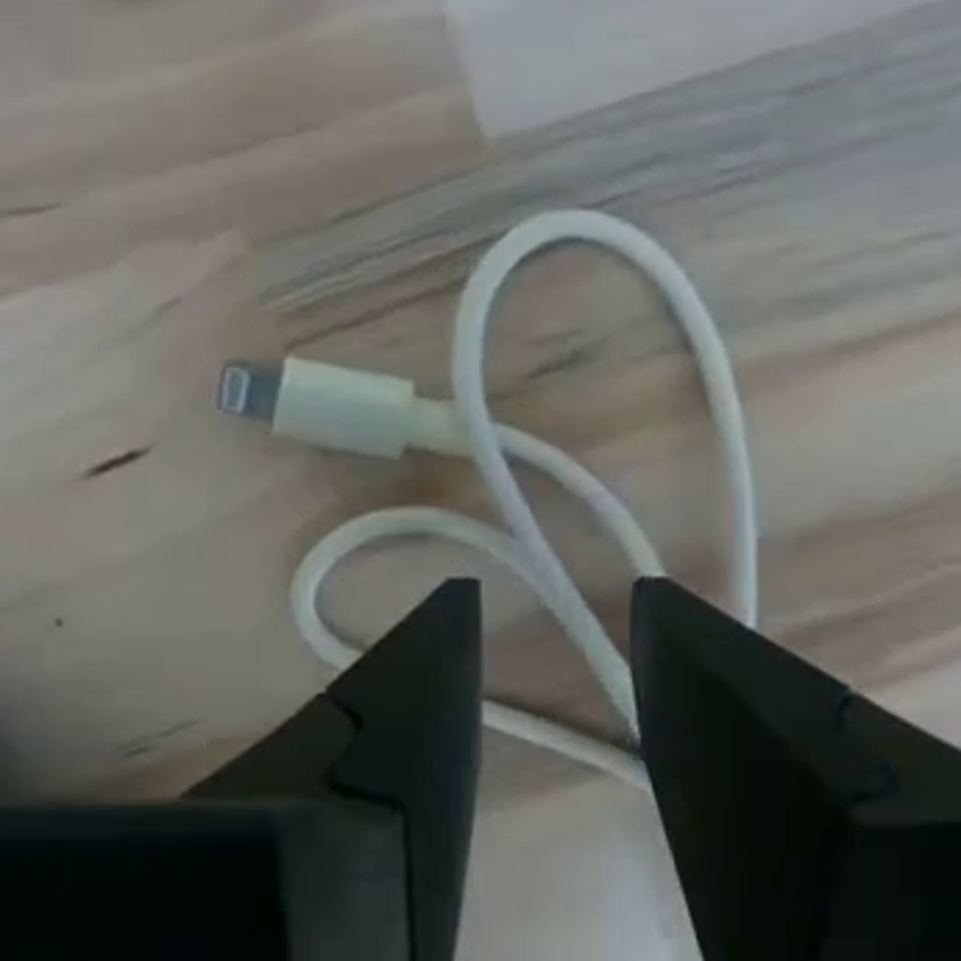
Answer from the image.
Fingertips to the little: how far?

about 0.025 m

So if I just push forward from here, do I pass within 0.023 m of the flat plug? (Y/N)

N

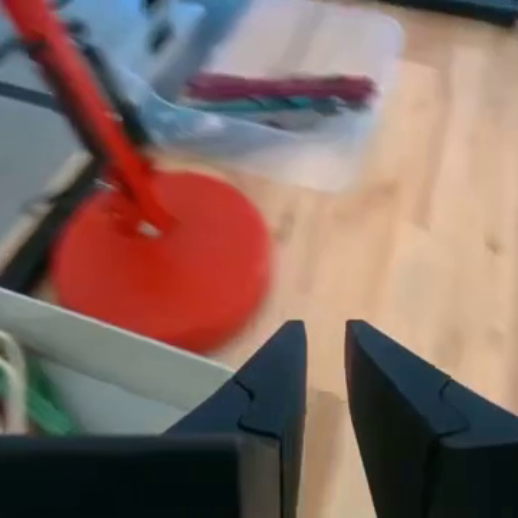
Fingertips to the white bin at (10, 361): how far?

about 0.240 m

